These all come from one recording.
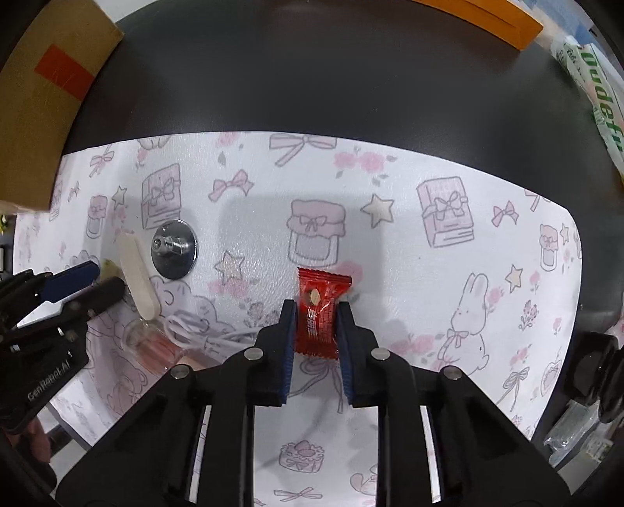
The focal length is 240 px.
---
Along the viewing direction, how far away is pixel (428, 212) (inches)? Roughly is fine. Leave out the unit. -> 5
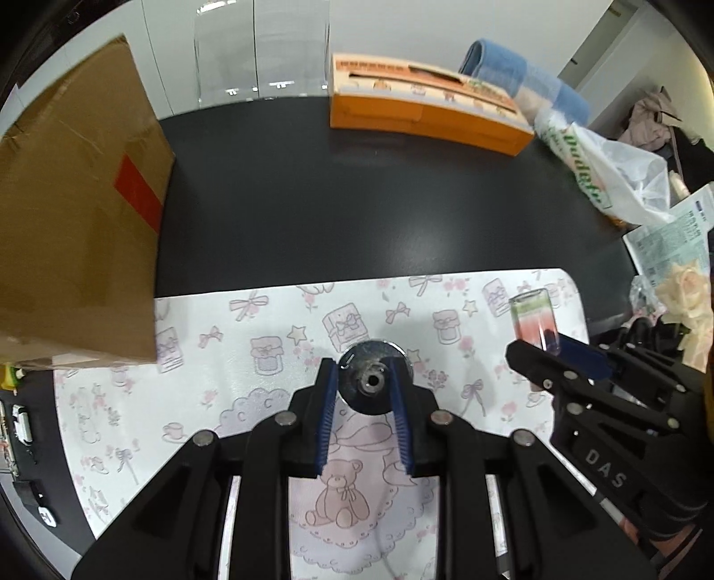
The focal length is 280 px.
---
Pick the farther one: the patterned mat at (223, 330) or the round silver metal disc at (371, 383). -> patterned mat
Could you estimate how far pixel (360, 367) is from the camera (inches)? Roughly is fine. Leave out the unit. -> 5
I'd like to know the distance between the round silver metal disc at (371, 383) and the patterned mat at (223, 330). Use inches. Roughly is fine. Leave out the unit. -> 7
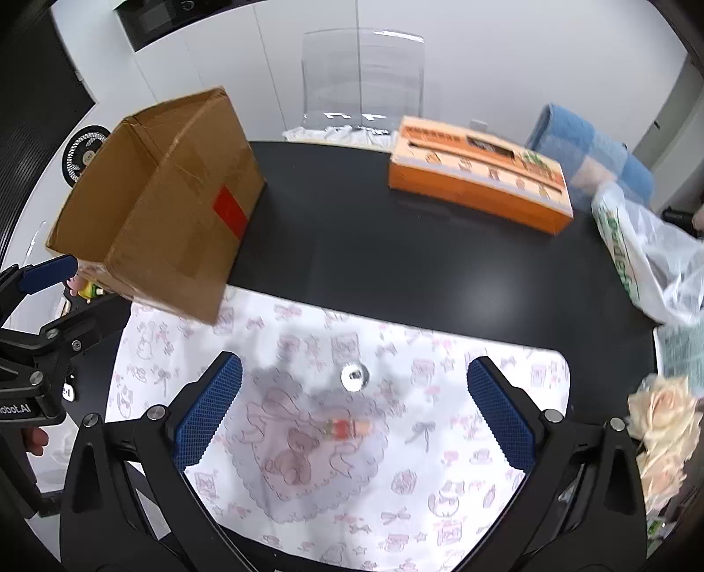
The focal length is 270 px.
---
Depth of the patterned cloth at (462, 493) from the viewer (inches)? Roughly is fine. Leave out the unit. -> 11
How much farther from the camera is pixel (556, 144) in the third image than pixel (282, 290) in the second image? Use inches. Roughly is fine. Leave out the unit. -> 7
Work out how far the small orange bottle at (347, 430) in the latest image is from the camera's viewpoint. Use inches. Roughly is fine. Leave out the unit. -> 12
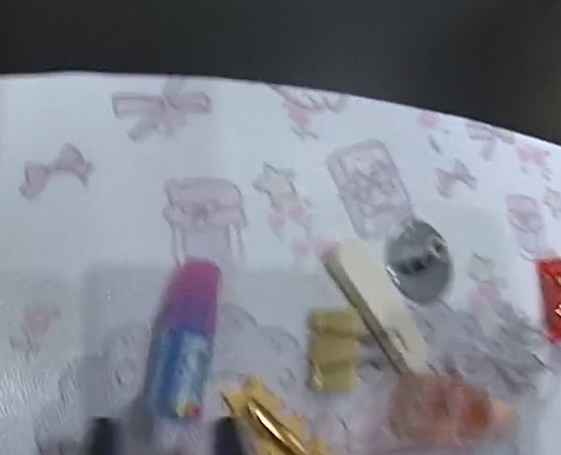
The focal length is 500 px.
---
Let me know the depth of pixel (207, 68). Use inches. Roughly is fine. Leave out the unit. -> 9
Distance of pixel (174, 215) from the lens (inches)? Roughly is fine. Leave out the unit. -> 8
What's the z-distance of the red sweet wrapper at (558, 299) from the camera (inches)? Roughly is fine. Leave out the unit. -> 10
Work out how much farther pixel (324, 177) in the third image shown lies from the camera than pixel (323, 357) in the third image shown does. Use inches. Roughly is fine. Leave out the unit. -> 5
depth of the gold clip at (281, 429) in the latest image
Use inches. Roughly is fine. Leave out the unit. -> 7
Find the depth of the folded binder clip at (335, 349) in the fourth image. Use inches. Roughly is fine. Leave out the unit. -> 8
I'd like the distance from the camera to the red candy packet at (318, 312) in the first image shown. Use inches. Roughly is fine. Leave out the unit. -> 5
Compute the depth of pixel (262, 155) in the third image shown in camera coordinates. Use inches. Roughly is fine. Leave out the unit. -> 20
